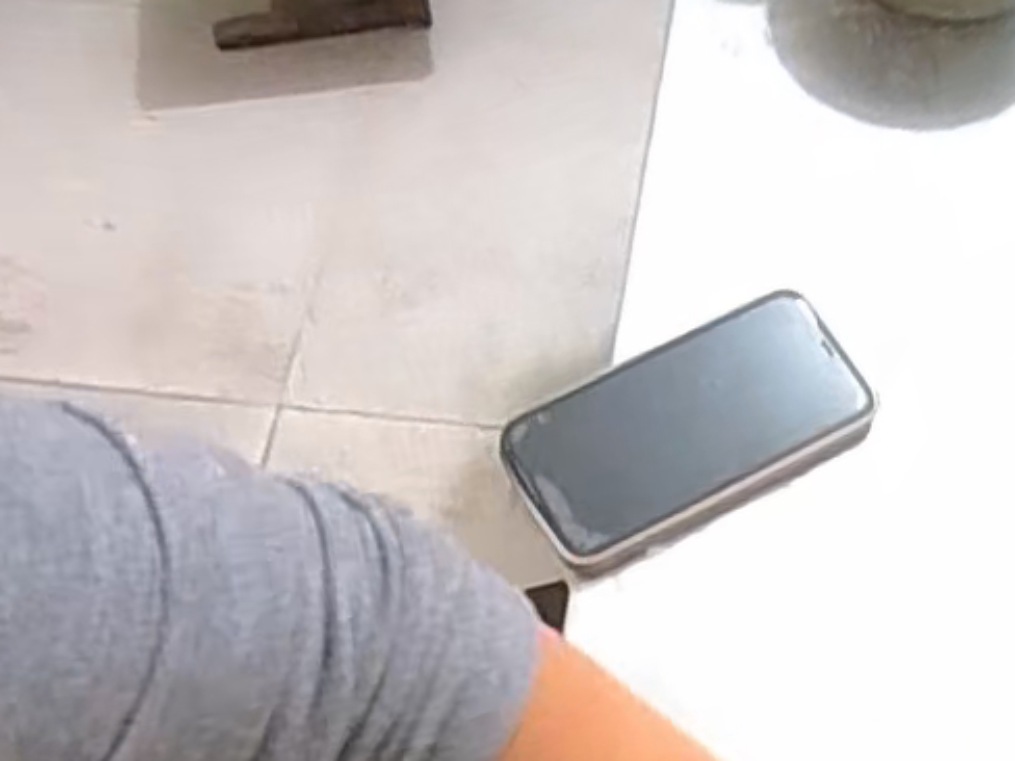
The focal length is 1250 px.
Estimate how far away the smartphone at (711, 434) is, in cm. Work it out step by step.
Edges: (531, 512), (845, 349)
Real span across the line of sight: about 14.8 cm
Span in pixels = sqrt((845 - 531)^2 + (512 - 349)^2) = 354 px
Distance from the camera = focal length * real span / span in pixels = 1250 * 14.8 / 354 = 52.3 cm
